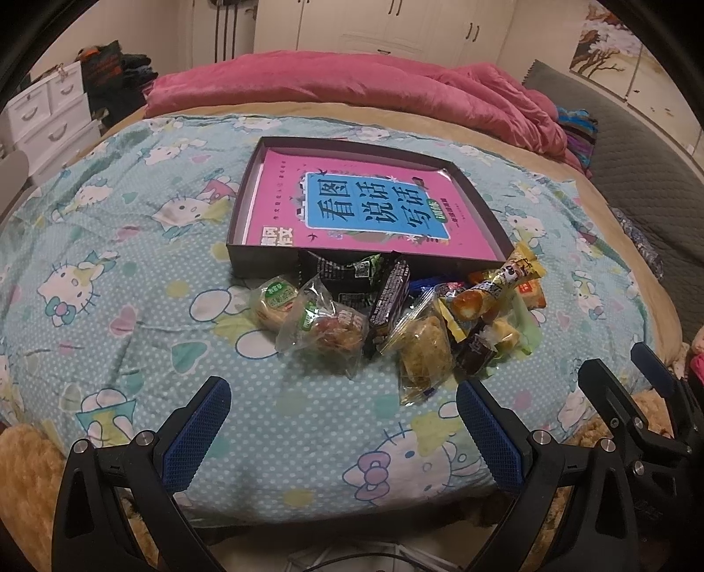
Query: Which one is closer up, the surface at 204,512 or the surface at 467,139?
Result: surface at 204,512
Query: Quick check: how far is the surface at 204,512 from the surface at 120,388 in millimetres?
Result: 114
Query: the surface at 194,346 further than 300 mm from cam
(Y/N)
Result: N
